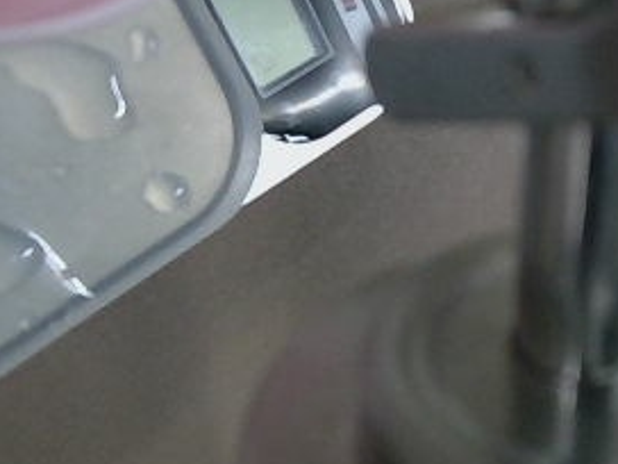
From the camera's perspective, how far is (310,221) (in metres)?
0.260

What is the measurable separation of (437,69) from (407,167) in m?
0.175

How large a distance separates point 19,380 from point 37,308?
44 mm

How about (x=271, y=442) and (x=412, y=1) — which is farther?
(x=412, y=1)

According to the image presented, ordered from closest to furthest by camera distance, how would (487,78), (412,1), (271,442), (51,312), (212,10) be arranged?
(487,78), (271,442), (51,312), (212,10), (412,1)

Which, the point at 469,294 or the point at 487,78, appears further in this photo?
the point at 469,294

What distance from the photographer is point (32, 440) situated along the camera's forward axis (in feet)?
0.763

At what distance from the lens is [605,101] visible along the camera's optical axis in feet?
0.287

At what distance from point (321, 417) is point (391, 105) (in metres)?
0.037

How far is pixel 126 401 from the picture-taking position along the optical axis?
24.1cm

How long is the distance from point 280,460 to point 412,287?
0.025 m

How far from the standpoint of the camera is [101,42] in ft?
0.633

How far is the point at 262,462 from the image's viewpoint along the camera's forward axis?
11.5 centimetres

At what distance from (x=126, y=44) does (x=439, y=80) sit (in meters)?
0.109

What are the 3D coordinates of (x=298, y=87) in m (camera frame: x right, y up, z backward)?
(-0.002, 0.032, -0.232)

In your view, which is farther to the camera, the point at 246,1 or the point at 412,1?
the point at 412,1

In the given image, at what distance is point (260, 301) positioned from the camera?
0.837 feet

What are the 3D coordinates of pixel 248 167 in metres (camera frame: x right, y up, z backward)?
(-0.012, 0.013, -0.209)

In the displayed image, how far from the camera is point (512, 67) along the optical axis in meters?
0.092

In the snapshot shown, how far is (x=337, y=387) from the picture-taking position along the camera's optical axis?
0.122 meters

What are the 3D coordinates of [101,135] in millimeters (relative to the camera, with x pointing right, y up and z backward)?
(-37, 17, -195)

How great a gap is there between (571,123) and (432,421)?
0.112ft

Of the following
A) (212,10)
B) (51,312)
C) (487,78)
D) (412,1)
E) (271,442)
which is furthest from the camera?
(412,1)
